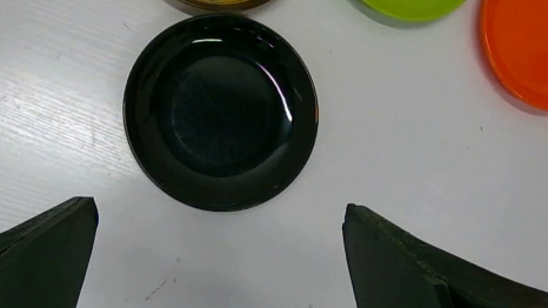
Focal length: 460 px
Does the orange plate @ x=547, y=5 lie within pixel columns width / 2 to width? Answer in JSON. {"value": "yes"}
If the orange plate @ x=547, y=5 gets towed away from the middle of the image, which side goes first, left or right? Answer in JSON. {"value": "right"}
